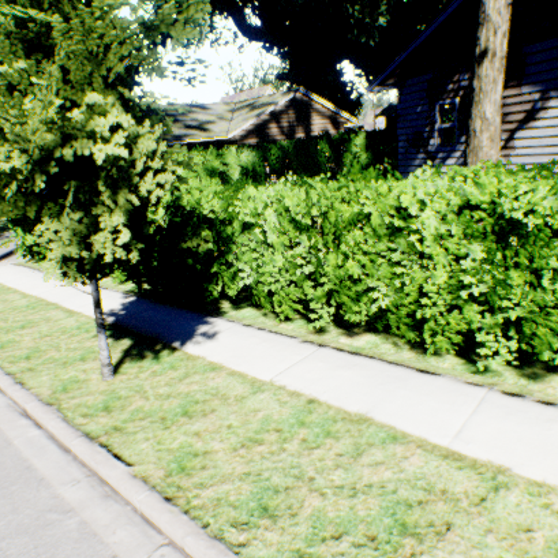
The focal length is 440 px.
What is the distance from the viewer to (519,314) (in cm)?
464

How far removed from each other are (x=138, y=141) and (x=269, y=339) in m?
3.58

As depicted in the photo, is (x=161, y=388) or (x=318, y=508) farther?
(x=161, y=388)

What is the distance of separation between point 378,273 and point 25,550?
475 centimetres

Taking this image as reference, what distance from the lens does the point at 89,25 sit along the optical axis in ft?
12.1

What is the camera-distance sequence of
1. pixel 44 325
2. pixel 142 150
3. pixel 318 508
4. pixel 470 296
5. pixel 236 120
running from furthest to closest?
pixel 236 120
pixel 44 325
pixel 470 296
pixel 142 150
pixel 318 508

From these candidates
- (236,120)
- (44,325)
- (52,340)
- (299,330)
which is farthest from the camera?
(236,120)

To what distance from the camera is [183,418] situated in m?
4.77

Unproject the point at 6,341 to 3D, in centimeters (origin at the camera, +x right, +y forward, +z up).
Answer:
(-495, 774, -116)

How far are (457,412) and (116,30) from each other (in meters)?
4.95

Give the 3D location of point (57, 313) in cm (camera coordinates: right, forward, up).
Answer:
(-464, 903, -75)

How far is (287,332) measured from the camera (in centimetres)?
673

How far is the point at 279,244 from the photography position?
22.7ft

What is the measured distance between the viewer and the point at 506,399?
4480 millimetres

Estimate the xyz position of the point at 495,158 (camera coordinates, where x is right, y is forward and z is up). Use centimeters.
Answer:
(476, 991, 259)

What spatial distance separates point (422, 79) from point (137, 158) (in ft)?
47.7

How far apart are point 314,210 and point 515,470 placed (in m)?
4.05

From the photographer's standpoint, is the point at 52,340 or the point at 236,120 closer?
the point at 52,340

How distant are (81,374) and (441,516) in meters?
5.03

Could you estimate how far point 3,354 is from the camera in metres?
7.19

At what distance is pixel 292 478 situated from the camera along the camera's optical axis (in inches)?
145

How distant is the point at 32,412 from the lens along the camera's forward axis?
5339 millimetres

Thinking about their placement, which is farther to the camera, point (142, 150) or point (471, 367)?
point (471, 367)
